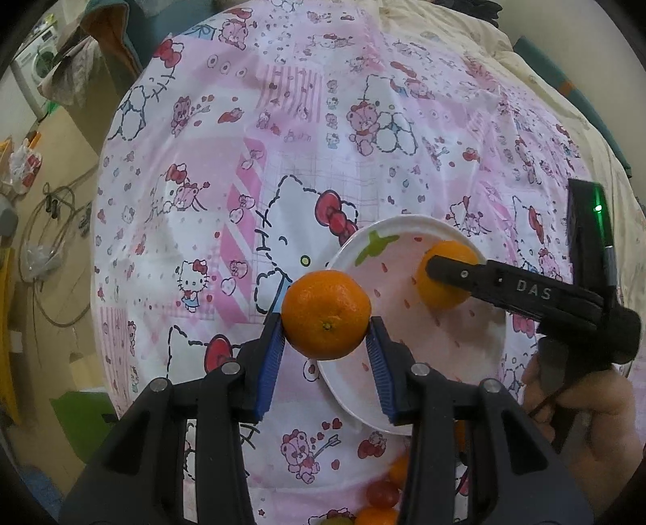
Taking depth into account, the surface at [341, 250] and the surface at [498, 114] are 42.6 cm apart.
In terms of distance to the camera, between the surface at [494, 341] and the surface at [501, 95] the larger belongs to the surface at [501, 95].
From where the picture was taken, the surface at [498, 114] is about 31.9 cm away.
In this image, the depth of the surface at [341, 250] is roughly 19.8 cm.
